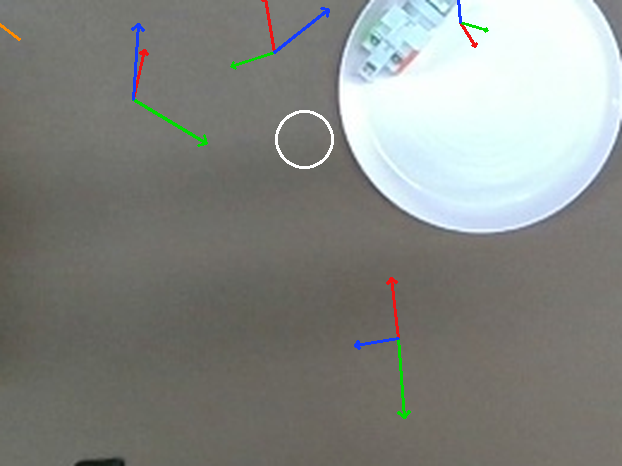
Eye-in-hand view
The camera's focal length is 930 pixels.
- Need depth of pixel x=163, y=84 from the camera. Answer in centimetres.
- About 64.0 cm
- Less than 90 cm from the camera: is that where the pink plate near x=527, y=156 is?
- Yes
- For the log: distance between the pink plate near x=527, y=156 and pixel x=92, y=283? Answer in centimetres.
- About 31.3 cm
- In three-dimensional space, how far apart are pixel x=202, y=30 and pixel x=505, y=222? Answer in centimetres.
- About 24.0 cm
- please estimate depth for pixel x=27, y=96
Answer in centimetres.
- About 65.9 cm
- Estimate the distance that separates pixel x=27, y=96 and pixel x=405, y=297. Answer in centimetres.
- About 29.1 cm
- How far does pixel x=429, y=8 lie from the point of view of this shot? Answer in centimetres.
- About 56.4 cm
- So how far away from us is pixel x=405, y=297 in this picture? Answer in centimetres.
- About 63.9 cm
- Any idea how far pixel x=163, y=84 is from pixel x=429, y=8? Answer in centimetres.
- About 19.1 cm
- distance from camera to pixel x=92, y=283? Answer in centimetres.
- About 67.9 cm
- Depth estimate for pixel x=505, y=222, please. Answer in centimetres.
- About 60.3 cm
